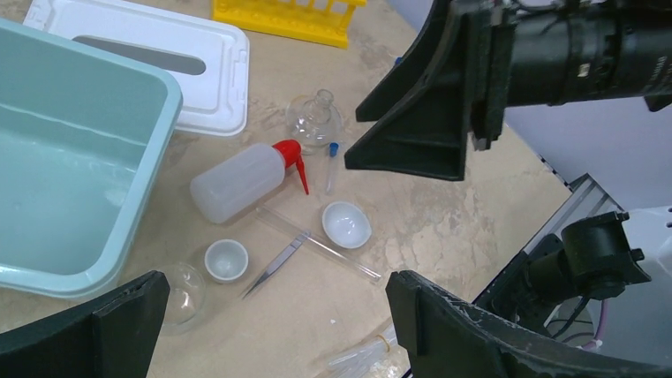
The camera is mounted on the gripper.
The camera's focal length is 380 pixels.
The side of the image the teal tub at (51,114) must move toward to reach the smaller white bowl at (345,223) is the right.
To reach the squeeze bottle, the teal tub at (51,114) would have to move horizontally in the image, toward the right.
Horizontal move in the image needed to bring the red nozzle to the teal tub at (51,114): left.
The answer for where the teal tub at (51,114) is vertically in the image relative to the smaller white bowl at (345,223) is up.
